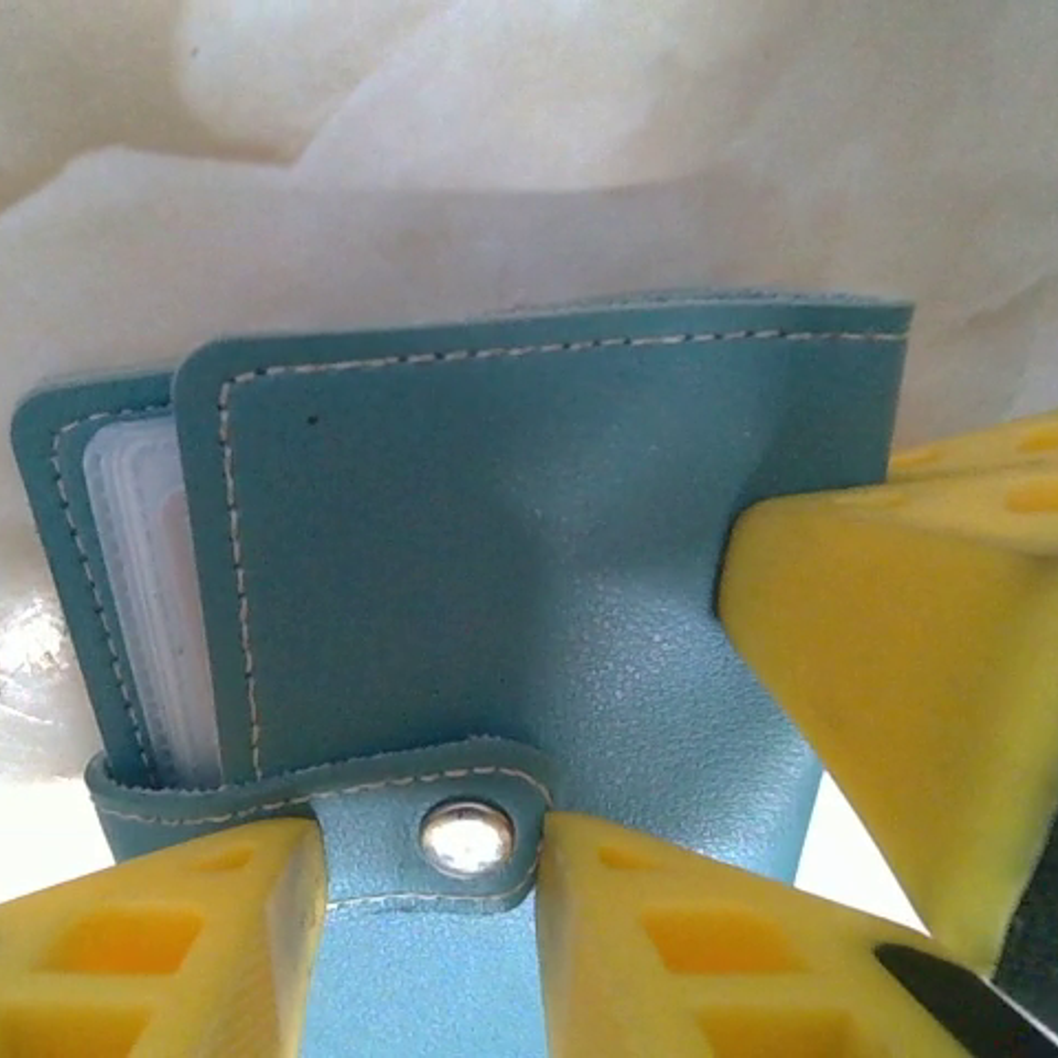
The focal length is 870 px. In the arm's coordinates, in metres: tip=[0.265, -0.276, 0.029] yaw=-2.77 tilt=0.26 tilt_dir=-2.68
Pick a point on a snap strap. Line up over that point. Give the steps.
Snap strap: at (463, 823)
Spot straight below the gripper: (422, 852)
Offset right in the image ≈ 0.002 m
Offset up in the image ≈ 0.010 m
Image right, in the arm's axes = (cos(yaw), sin(yaw)) = (cos(-2.77), sin(-2.77)) = (-0.932, -0.363)
Image up, in the arm's axes = (-sin(yaw), cos(yaw)) = (0.363, -0.932)
Move = offset right · image right + offset up · image up = 0.002 · (-0.932, -0.363) + 0.010 · (0.363, -0.932) = (0.002, -0.010) m
Target = tip + move = (0.265, -0.276) + (0.002, -0.010) = (0.267, -0.286) m
Length of the move = √(0.002² + (-0.010)²) = 0.010 m
Lined up before moving (within 0.02 m)? 0.010 < 0.02, so yes
